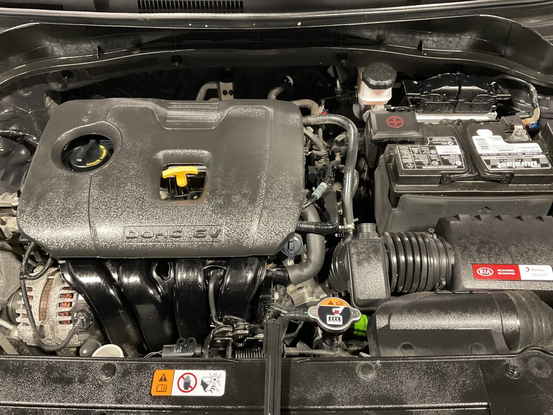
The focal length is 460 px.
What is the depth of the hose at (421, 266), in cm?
68.2
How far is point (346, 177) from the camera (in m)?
0.768
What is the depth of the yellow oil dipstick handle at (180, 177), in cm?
76.2
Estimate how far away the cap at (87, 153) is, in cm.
80.5
